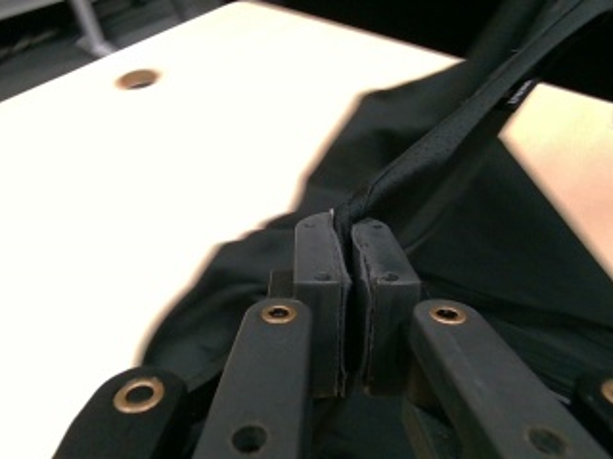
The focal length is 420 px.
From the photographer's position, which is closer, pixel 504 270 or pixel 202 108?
pixel 504 270

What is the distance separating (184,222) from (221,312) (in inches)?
3.70

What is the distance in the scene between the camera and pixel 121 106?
0.445 m

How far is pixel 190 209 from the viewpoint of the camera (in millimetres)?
332

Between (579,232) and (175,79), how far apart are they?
0.436 meters

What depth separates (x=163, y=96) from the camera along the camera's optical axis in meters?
0.456

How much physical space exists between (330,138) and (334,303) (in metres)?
0.329

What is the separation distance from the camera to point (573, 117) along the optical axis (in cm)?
40.9

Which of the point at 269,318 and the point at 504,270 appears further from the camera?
the point at 504,270

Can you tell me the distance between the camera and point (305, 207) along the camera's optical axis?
1.081ft

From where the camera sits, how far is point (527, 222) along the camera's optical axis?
305 millimetres

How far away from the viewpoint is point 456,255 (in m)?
0.290

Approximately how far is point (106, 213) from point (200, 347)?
0.503ft

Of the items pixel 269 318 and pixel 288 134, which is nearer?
pixel 269 318

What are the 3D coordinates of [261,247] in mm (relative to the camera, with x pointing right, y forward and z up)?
(-32, 292, -13)

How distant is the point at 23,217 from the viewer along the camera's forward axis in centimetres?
32.9

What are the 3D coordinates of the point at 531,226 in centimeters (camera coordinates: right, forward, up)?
(16.4, 30.2, 0.2)
